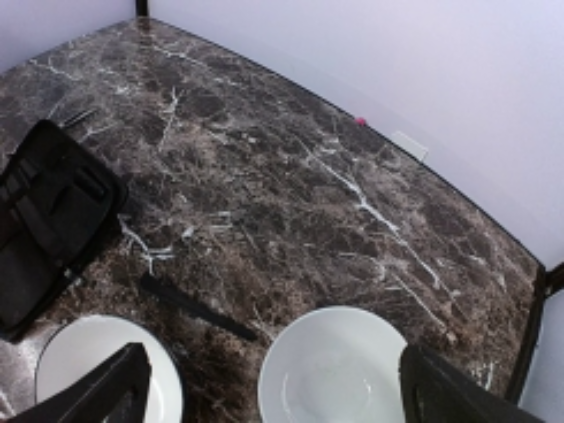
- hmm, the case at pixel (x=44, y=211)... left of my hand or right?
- left
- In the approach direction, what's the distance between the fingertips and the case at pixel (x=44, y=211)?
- 176 millimeters
